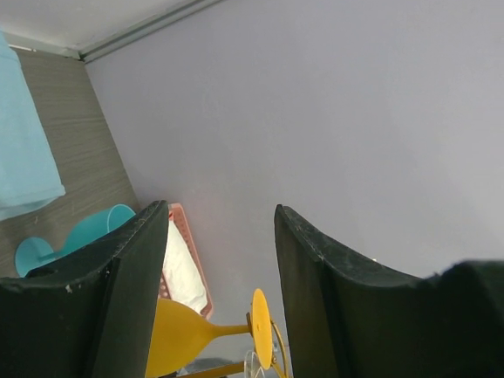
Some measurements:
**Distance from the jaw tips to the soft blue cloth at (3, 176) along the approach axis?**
19.9 cm.

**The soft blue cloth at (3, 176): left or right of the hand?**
Left.

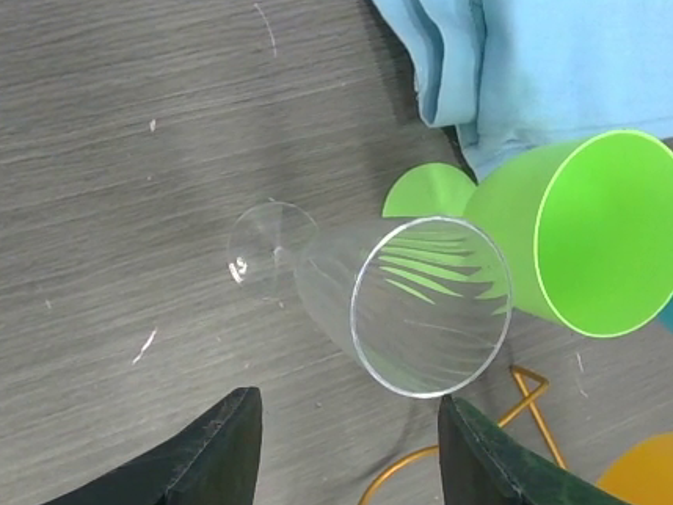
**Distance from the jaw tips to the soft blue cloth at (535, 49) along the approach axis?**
26.0 cm.

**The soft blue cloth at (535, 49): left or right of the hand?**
Right.

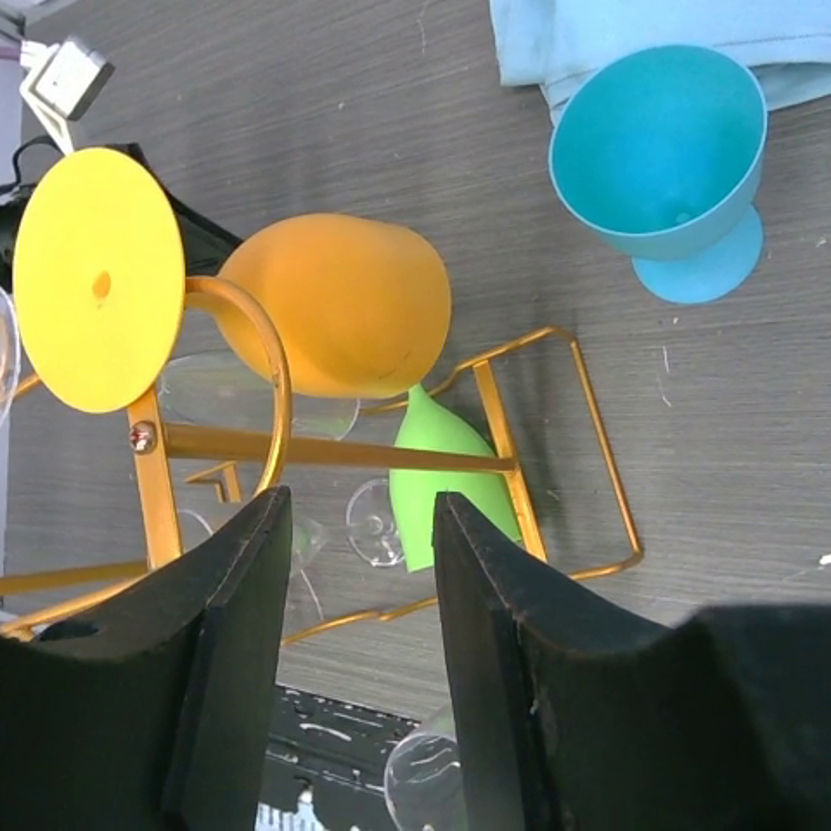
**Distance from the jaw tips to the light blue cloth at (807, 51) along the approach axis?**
30.1 cm.

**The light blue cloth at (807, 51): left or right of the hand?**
Right.

